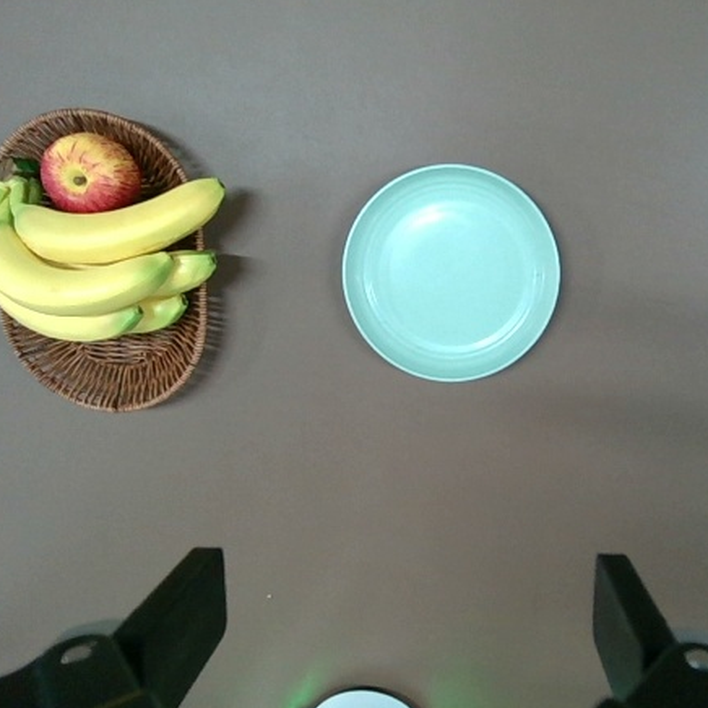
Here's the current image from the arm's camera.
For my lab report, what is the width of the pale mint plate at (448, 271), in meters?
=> Close to 0.199 m.
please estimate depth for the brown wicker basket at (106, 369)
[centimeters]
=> Around 62.5 cm.
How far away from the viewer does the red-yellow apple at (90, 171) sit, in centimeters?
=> It's 52.2 cm away.
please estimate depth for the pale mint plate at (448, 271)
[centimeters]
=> Approximately 59.4 cm.
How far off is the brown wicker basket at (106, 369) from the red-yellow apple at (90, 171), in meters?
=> I'd say 0.202 m.
